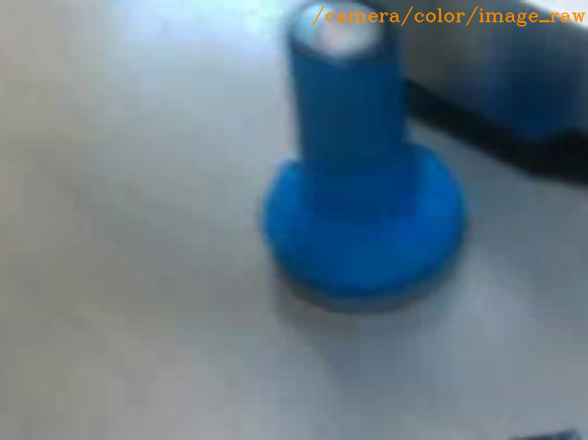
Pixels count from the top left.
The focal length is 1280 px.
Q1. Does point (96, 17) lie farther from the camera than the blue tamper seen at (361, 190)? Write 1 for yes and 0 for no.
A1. 1

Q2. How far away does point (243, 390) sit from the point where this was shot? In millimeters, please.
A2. 307 millimeters

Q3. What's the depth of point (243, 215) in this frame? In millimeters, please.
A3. 345 millimeters

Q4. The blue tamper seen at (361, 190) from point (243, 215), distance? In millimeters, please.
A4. 50 millimeters

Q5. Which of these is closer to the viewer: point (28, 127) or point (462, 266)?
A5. Point (462, 266)

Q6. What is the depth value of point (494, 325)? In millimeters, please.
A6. 313 millimeters

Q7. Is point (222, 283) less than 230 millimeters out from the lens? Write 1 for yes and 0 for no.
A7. 0

